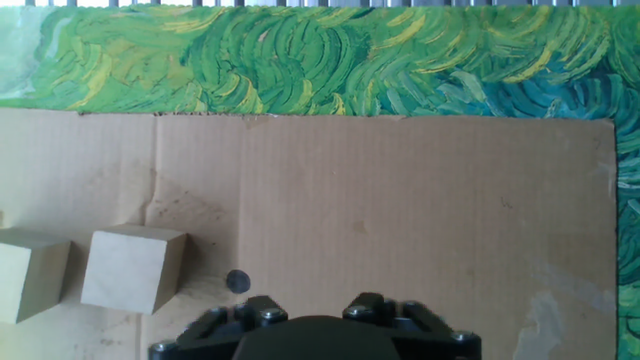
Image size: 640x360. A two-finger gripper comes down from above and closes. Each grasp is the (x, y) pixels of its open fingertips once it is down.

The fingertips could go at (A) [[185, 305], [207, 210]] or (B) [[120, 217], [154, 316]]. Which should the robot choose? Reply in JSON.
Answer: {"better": "B", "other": "slips"}

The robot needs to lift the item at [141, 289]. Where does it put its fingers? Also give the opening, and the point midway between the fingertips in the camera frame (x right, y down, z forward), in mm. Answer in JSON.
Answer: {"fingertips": [[131, 315], [145, 218]], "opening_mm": 82, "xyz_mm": [-158, 78, 387]}

